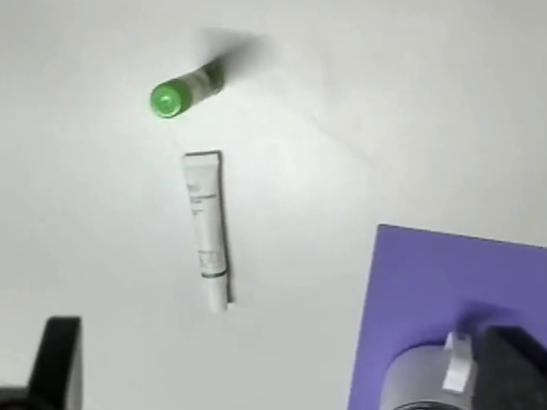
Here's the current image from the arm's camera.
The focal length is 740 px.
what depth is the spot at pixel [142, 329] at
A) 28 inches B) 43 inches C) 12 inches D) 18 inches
A)
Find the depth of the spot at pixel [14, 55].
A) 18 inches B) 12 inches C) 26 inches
C)
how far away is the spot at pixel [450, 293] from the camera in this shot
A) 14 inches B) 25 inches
B)
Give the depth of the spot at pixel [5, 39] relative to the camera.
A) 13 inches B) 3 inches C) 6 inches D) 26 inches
D)
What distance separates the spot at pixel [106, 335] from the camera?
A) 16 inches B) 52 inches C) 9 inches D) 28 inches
D)
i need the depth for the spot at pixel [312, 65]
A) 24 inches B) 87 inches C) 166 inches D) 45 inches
A)
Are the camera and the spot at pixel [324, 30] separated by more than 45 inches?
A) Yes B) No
B)
